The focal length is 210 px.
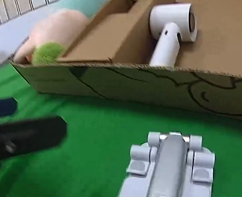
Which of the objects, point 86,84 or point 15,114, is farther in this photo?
point 15,114

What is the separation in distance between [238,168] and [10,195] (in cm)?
21.9

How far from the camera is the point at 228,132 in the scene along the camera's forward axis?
18.5cm

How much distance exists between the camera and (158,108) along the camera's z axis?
9.27 inches

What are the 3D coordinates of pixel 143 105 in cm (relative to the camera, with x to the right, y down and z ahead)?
(2.6, 0.9, 24.5)

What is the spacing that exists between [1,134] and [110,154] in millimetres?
123

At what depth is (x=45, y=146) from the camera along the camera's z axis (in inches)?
4.36

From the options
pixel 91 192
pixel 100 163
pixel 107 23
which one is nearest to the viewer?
pixel 91 192

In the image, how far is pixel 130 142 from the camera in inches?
7.94

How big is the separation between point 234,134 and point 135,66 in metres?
0.12

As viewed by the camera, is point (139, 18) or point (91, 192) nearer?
point (91, 192)

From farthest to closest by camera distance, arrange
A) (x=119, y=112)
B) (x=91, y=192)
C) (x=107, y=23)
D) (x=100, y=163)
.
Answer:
1. (x=107, y=23)
2. (x=119, y=112)
3. (x=100, y=163)
4. (x=91, y=192)

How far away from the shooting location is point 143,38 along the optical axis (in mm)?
276

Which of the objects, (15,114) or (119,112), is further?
(15,114)

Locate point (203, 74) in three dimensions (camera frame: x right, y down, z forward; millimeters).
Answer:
(66, -22, 163)

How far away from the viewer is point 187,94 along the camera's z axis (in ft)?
0.65

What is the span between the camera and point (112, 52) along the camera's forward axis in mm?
235

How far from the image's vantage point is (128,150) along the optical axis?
19.2 cm

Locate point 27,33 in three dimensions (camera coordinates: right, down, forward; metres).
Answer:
(-1.012, -0.752, 2.074)

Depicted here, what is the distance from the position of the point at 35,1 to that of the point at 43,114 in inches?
77.17

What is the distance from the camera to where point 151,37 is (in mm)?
298

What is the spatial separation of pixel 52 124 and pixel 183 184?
9.3cm

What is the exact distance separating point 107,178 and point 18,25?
2.41m
